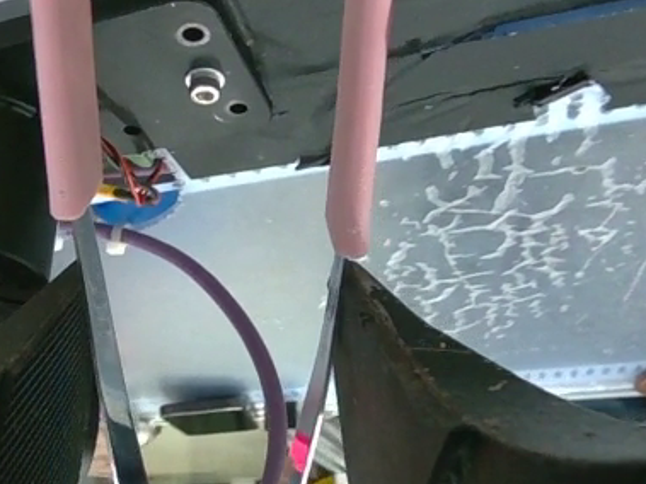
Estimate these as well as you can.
Distance of the surface at (363, 404) from the lens?
Around 11.4 cm.
distance from camera to the surface at (159, 345)?
Around 51.1 cm.
Which is nearer to the camera, would you say: the surface at (161, 176) or the surface at (38, 387)?
The surface at (38, 387).
